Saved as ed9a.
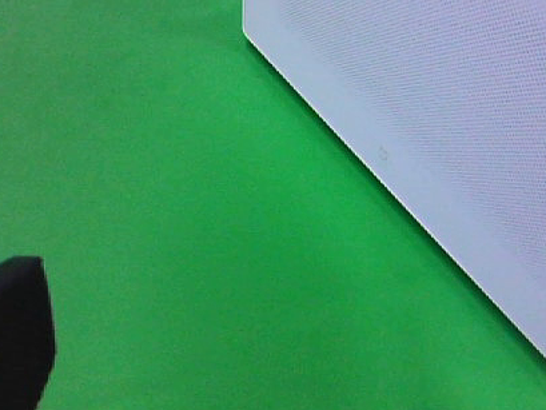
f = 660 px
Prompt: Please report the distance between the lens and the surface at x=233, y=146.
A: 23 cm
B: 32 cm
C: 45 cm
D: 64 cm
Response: C

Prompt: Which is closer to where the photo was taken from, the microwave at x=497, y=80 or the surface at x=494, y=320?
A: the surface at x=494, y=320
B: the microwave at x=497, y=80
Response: B

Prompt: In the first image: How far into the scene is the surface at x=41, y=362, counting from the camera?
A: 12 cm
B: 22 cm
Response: A

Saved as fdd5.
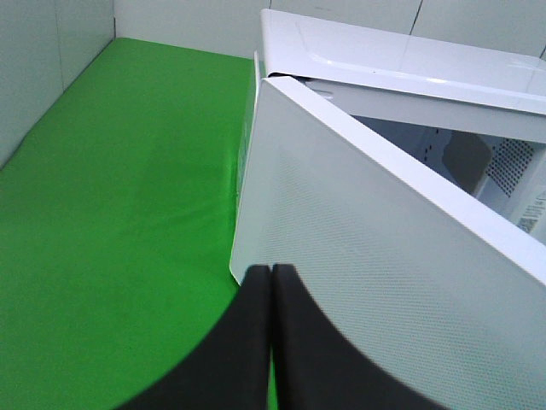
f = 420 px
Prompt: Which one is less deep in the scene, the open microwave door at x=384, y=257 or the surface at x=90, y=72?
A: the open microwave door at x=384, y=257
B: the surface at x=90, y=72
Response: A

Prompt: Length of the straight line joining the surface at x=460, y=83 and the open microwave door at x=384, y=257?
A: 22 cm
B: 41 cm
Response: A

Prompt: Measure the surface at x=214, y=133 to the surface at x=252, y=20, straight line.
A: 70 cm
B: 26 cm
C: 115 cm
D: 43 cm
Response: D

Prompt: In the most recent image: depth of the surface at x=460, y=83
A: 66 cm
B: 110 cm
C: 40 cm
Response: C

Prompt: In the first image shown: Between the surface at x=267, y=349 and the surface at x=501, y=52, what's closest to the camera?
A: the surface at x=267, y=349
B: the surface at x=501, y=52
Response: B

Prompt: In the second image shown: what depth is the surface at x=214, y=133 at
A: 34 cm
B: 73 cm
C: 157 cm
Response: B

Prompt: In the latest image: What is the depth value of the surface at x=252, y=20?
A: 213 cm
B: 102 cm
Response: B

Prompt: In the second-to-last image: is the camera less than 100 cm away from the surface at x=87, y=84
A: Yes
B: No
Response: A

